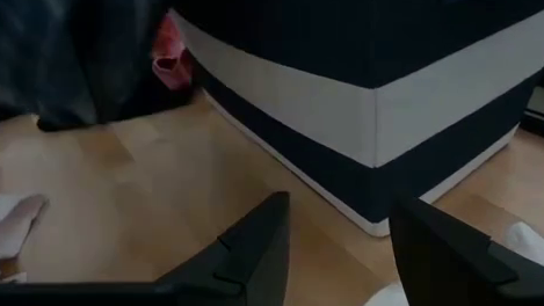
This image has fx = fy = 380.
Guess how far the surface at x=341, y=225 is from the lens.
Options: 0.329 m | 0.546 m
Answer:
0.329 m
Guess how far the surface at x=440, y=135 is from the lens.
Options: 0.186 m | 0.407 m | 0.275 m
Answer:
0.275 m
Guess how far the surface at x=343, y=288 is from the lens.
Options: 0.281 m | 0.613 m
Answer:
0.281 m
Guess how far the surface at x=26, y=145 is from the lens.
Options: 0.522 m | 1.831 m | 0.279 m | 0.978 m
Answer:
0.522 m
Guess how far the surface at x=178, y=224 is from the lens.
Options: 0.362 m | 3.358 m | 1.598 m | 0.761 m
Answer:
0.362 m
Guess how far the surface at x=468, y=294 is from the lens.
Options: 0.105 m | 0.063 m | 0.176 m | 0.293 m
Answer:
0.063 m
